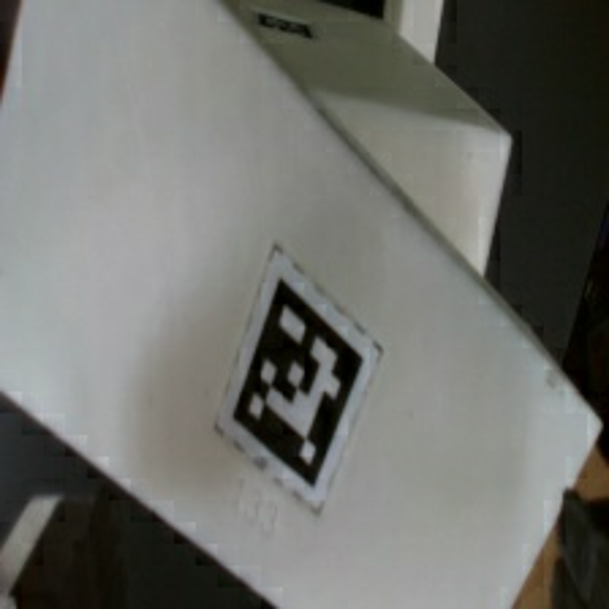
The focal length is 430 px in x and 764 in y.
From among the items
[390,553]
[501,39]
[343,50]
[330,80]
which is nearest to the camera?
[390,553]

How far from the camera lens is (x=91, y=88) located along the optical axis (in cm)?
7.4

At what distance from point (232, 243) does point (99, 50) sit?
2.9cm

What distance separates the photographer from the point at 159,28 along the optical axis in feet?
0.24

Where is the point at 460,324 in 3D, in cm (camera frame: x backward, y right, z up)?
(-8.7, 3.1, -0.3)

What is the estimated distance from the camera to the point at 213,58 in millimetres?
75

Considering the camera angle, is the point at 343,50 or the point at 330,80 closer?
the point at 330,80

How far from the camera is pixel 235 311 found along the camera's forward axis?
0.274ft

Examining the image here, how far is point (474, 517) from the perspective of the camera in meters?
0.10

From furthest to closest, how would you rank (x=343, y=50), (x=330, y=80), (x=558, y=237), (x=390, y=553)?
1. (x=558, y=237)
2. (x=343, y=50)
3. (x=330, y=80)
4. (x=390, y=553)

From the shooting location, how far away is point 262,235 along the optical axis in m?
0.08

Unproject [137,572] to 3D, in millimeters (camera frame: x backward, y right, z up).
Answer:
(-311, -124, -111)

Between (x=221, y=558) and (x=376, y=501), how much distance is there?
34 millimetres

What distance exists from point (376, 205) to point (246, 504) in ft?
0.15

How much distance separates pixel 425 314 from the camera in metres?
0.09

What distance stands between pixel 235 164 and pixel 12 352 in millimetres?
47

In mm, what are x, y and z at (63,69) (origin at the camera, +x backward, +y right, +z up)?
(-74, -42, 22)

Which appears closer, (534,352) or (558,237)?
(534,352)

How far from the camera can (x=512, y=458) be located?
93 mm

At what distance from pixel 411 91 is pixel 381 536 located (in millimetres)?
76

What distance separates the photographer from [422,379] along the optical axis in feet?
0.29

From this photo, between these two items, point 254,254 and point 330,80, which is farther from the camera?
point 330,80

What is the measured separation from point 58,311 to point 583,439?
0.355 feet
